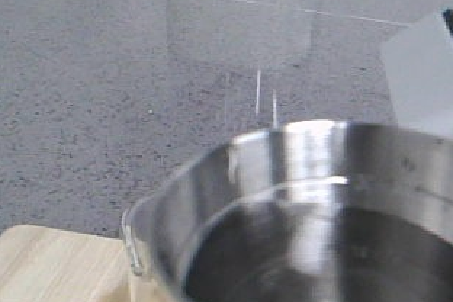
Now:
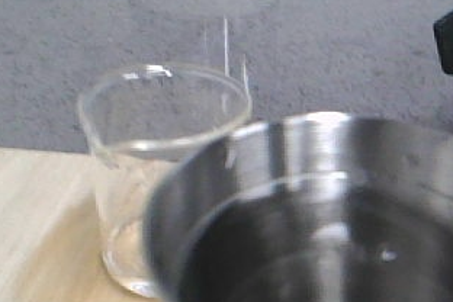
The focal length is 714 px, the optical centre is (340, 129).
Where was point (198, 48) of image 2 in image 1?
[230, 124]
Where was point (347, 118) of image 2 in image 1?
moved
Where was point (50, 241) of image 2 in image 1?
out of view
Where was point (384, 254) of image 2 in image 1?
moved
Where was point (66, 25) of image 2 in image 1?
[110, 93]
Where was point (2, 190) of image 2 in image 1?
[45, 272]
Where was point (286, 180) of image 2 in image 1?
moved
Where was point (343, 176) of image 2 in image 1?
moved
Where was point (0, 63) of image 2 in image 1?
[49, 130]
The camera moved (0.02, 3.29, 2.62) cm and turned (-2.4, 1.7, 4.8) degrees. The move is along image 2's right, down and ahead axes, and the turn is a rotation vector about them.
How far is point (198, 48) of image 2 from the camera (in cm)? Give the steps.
Same point in image 1: (230, 124)
Lens distortion: small
Corrected for the turn = (230, 124) rotated by (2.4, -1.7, -4.8) degrees = (207, 104)
Shift in y = 104 - 48 = 56 px
Pixels from centre = 104 - 129 = -25 px
Depth = (focal length * move down - pixels from centre * move ahead) / shift = (714 * 3.29 - (-25) * 2.62) / 56 = (2349.06 - (-65.5)) / 56 = 2414.56 / 56 = 43.1 cm
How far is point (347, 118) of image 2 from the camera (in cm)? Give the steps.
Same point in image 1: it moved, so can't triangulate
Depth by eye ≈ 10.6 cm
